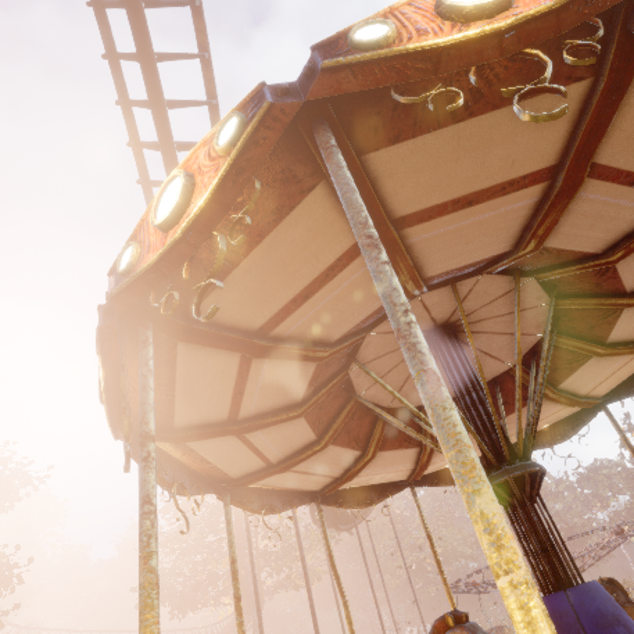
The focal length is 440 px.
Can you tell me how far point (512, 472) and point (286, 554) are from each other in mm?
34884

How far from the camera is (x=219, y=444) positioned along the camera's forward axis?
17.2 ft

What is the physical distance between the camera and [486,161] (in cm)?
307

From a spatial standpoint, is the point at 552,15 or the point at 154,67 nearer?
the point at 552,15

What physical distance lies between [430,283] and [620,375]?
4.22m

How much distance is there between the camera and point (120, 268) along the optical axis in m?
3.25

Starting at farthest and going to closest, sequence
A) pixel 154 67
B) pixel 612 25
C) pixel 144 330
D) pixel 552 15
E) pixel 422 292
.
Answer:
pixel 154 67 → pixel 422 292 → pixel 144 330 → pixel 612 25 → pixel 552 15

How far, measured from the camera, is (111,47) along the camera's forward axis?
11.2 m

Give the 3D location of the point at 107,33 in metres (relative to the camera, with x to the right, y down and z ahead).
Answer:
(-4.58, -6.17, 11.08)

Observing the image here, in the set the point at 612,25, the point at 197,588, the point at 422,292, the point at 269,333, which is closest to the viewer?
the point at 612,25

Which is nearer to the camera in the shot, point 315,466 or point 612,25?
point 612,25

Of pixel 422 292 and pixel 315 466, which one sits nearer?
pixel 422 292

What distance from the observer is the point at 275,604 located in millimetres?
69950

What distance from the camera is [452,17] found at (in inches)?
94.7

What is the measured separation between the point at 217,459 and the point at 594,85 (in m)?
5.20

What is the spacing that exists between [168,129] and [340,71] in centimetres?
987

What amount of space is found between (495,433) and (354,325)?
216 centimetres

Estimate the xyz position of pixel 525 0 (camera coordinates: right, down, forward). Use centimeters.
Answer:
(107, -159, 237)

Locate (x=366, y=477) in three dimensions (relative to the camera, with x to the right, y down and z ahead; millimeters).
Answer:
(858, 2777, 7292)

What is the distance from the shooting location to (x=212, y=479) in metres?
6.30

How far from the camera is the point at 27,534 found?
78.5 meters

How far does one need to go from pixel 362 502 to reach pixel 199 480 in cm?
327

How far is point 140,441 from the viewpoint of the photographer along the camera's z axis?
282 centimetres
